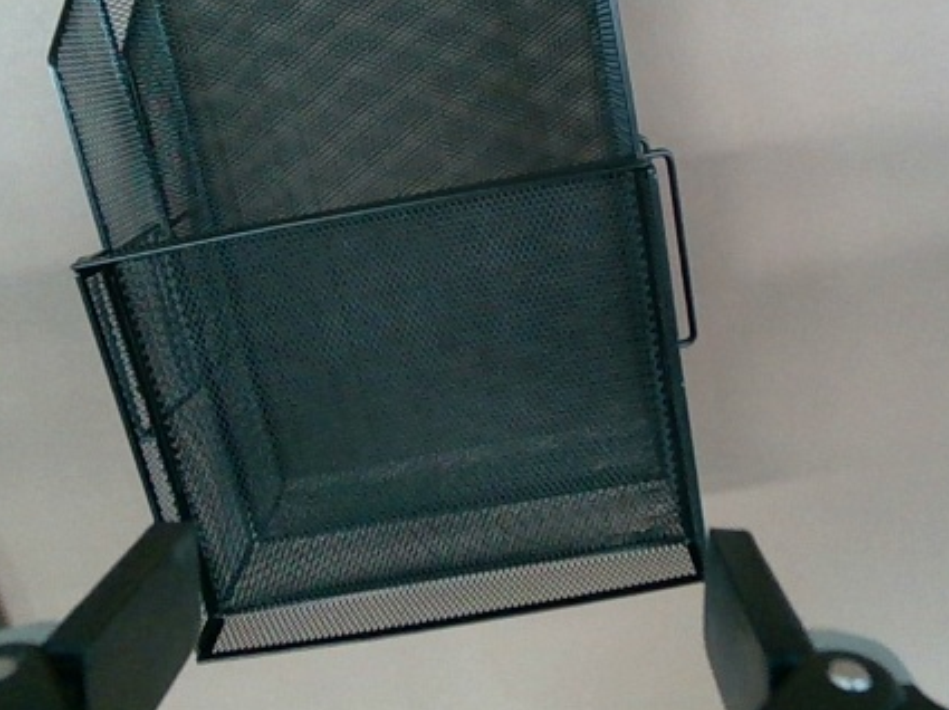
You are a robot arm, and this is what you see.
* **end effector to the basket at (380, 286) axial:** 35.8 cm
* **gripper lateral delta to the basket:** Left: 6.8 cm
